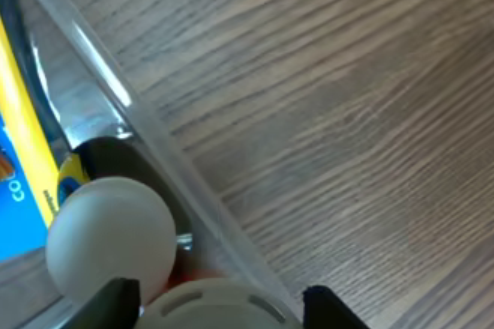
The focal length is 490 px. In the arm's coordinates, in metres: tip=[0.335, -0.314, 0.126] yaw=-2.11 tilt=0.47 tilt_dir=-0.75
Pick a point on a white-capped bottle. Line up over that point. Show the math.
White-capped bottle: pixel (207, 326)
Spot straight below the gripper: (213, 304)
Error right in the image ≈ -0.003 m
Error up in the image ≈ 0.005 m (measured parallel to the ground, though from here the point appears below the landing spot)
Image right, in the arm's axes = (cos(yaw), sin(yaw)) = (cos(-2.11), sin(-2.11)) = (-0.513, -0.858)
Image up, in the arm's axes = (-sin(yaw), cos(yaw)) = (0.858, -0.513)
Move = error right * image right + error up * image up = -0.003 * (-0.513, -0.858) + 0.005 * (0.858, -0.513) = (0.006, 0.000) m
Target = tip + move = (0.335, -0.314) + (0.006, 0.000) = (0.341, -0.314) m
Length of the move = sqrt(0.006^2 + 0.000^2) = 0.006 m
Lined up before moving (within 0.02 m)? 0.006 < 0.02, so yes
